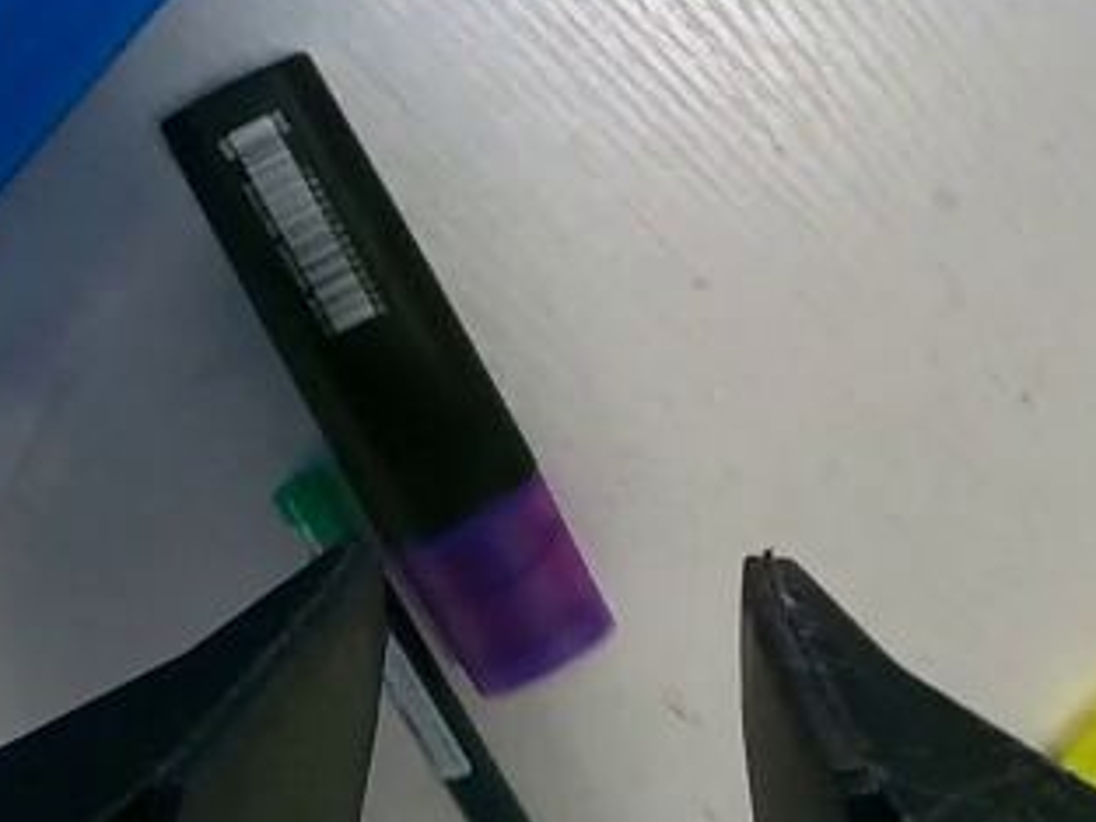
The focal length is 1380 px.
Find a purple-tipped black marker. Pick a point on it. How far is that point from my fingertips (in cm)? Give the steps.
Where the fingertips would meet: at (554, 570), depth: about 14.9 cm
Purple-tipped black marker: at (432, 452), depth: about 21.1 cm
Ahead = object depth - fingertip depth = 21.1 - 14.9 = 6.2 cm
Right of the fingertips: about -2.1 cm
Down from the fingertips: about -1.1 cm
Straight-line distance = sqrt(ahead^2 + right^2 + down^2) = sqrt(6.2^2 + (-2.1)^2 + (-1.1)^2) = 6.6 cm
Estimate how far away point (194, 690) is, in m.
0.099
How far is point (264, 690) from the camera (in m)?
0.101
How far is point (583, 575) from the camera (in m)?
0.227
